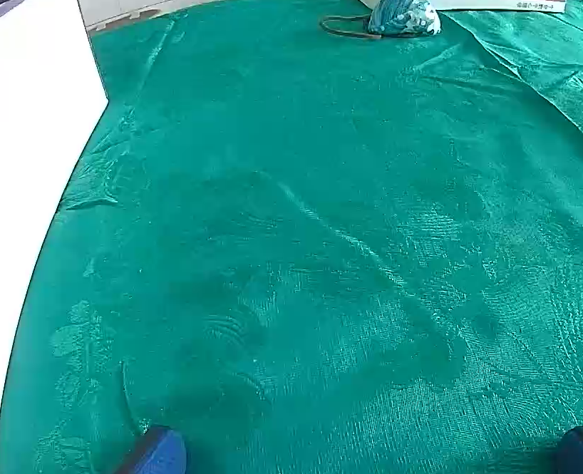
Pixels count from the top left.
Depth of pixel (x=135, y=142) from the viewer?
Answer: about 23.2 centimeters
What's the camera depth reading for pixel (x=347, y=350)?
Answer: about 12.6 centimeters
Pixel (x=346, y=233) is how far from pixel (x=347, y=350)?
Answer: about 4.8 centimeters
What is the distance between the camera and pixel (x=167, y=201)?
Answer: about 18.9 centimeters
